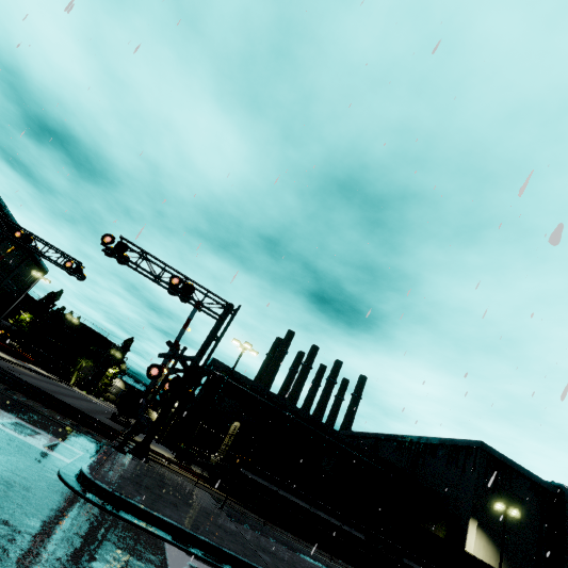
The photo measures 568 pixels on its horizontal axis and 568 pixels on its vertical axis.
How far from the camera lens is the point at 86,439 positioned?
14.9m

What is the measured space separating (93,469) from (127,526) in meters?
2.37

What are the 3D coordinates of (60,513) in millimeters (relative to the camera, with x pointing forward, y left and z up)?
(5751, 3837, -3936)

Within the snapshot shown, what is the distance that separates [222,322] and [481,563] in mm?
27644

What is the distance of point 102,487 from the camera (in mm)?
7501

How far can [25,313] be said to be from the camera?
7558 centimetres

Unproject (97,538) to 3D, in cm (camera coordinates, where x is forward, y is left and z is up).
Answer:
(557, 309, -423)

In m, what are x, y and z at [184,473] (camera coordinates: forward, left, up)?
(19.09, 5.63, -10.76)

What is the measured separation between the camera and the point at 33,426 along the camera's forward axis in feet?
37.5

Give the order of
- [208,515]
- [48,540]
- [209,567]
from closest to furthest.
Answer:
[48,540]
[209,567]
[208,515]

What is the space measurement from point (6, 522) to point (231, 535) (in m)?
7.29

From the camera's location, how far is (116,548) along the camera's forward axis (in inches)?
221

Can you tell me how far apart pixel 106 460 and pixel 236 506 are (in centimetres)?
944

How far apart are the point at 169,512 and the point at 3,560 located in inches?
225

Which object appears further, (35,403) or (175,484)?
(35,403)

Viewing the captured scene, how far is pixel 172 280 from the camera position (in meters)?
18.5

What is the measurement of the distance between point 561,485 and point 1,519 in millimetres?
55344

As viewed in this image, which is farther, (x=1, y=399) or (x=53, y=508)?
(x=1, y=399)

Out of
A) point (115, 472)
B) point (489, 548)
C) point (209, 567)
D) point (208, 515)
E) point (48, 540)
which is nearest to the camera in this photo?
point (48, 540)

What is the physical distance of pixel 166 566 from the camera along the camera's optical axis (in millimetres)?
6012

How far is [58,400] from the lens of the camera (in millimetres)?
21988

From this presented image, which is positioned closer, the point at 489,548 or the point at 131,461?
the point at 131,461

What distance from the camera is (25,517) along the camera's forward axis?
4929 mm
